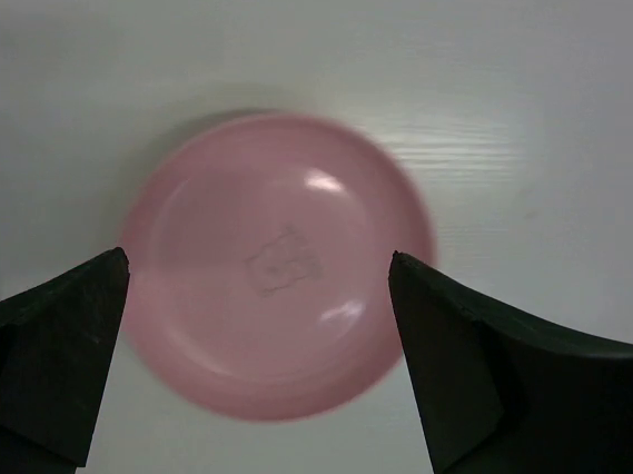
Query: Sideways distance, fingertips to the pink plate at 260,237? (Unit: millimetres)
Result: Left 6 mm.
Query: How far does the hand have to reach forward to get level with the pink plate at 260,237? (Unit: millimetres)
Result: 84 mm.
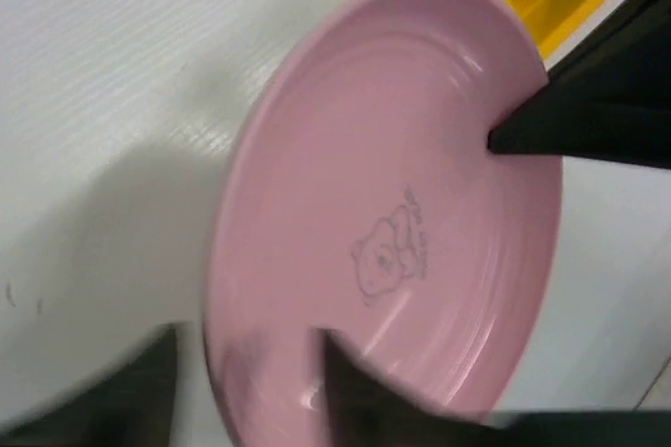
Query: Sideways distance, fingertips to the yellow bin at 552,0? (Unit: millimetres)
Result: Right 218 mm.
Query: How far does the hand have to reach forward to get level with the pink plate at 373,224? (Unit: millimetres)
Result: 64 mm.
